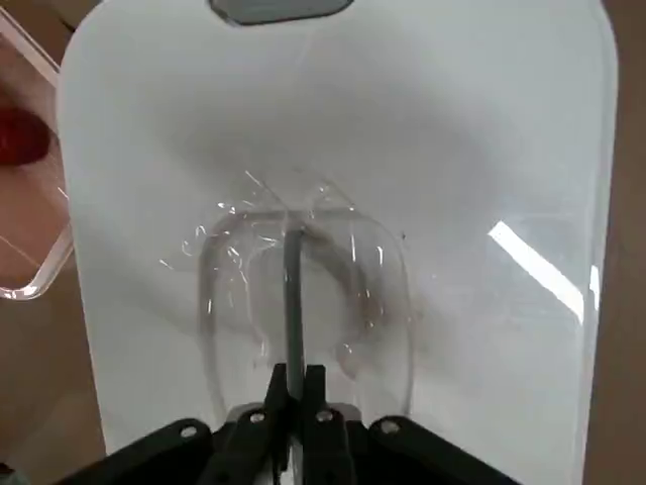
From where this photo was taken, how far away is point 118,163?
Approximately 0.173 m.

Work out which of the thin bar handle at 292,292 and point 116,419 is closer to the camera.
The thin bar handle at 292,292.

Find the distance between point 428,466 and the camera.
Approximately 0.086 m.

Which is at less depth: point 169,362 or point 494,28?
Point 494,28.

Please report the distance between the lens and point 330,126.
Approximately 0.165 m.

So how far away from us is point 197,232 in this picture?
Approximately 0.180 m.

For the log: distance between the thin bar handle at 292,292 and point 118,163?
Approximately 0.097 m.

